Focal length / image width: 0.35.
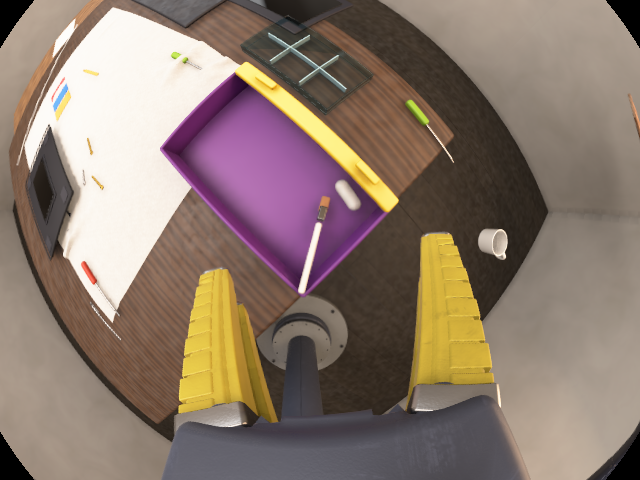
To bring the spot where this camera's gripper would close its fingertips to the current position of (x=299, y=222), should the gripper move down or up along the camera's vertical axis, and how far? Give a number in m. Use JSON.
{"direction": "up", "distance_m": 0.061}

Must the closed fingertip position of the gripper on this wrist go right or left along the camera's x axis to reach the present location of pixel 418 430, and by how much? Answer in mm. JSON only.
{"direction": "right", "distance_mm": 17}

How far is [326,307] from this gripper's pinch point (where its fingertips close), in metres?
1.11

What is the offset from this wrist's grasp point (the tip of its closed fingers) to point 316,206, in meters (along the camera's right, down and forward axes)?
(-0.012, -0.094, 0.313)

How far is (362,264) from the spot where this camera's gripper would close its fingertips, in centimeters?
112.4

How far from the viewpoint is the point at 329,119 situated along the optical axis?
1.483 feet

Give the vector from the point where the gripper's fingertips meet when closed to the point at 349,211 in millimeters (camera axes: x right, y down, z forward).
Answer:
(57, -85, 319)

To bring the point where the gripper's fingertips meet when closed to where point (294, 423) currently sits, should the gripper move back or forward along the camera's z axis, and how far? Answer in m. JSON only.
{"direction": "back", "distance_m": 0.099}

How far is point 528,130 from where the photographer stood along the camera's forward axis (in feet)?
3.41

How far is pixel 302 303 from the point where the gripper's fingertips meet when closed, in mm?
1098

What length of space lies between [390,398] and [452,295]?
1.84m

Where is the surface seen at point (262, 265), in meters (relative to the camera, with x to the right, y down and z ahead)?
(-0.125, 0.055, 0.476)

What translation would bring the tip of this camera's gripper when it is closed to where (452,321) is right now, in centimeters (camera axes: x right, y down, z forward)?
(4.1, 0.3, -8.0)

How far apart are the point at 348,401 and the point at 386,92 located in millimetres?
1791

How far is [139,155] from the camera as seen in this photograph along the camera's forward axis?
1.380 ft

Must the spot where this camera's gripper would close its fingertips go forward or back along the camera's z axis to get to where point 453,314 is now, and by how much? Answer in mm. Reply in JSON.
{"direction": "back", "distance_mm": 78}

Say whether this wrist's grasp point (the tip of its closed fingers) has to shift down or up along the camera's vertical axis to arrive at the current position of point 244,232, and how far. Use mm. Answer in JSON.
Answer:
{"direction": "up", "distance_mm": 40}

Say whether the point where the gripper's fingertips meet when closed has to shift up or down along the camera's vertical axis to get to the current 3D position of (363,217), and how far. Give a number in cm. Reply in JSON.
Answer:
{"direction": "up", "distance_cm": 7.3}

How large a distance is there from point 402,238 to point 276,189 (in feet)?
3.21

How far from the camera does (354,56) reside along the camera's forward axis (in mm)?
435
